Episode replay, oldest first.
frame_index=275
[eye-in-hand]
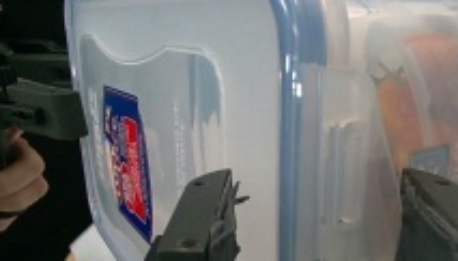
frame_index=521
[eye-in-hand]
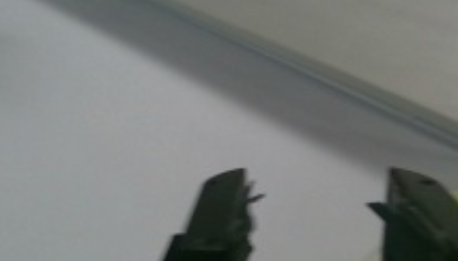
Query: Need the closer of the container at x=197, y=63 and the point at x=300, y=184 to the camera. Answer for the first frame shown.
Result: The point at x=300, y=184
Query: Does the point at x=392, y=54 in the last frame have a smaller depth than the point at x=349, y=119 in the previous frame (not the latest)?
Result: No
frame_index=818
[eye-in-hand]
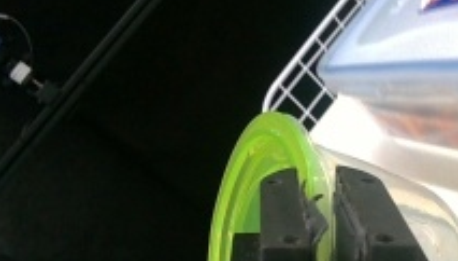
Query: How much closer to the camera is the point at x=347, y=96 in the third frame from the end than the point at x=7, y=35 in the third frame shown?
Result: 101.5 cm
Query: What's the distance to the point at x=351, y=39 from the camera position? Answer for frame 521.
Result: 27.7 cm
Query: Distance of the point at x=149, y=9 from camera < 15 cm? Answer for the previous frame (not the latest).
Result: No
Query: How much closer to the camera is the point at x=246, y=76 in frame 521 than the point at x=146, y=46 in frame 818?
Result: 92.4 cm
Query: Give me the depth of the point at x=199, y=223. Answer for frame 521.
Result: 8.4 cm
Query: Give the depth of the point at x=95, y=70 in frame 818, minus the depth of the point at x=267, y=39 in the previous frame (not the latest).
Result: 83.8 cm
